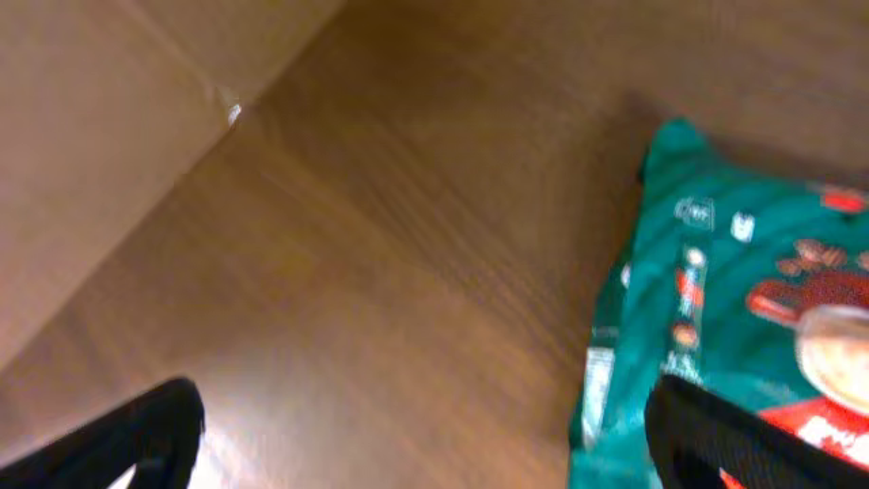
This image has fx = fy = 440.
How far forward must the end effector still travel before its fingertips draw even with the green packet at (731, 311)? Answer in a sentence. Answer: The gripper's remaining advance to be level with the green packet at (731, 311) is 0.102 metres.
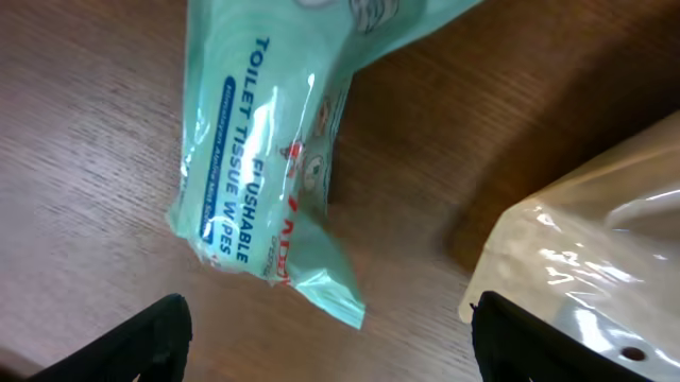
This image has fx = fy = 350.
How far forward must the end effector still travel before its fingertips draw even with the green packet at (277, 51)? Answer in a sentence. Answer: The gripper's remaining advance to be level with the green packet at (277, 51) is 0.014 metres.
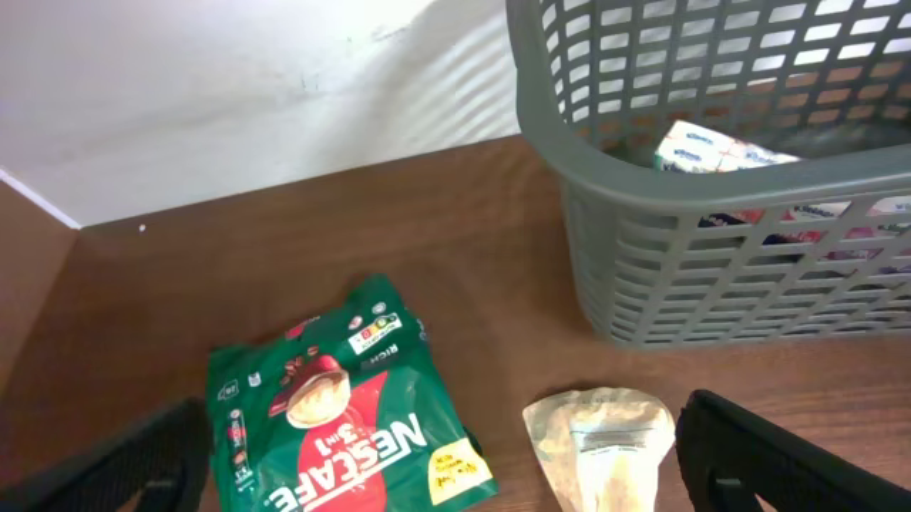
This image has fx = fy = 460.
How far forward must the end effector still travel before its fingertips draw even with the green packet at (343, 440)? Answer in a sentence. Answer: The gripper's remaining advance to be level with the green packet at (343, 440) is 0.191 metres.
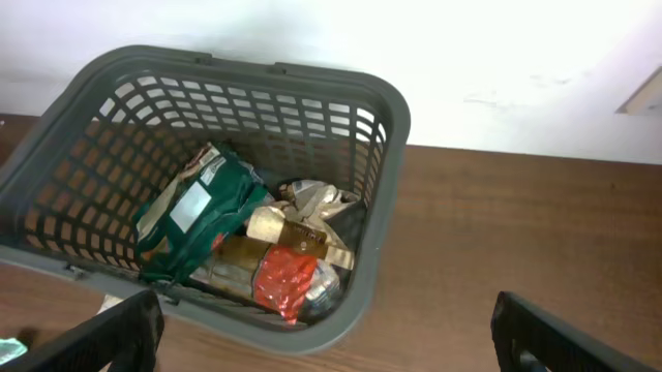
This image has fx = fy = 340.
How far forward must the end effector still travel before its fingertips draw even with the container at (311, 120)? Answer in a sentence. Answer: The gripper's remaining advance to be level with the container at (311, 120) is 0.386 metres.
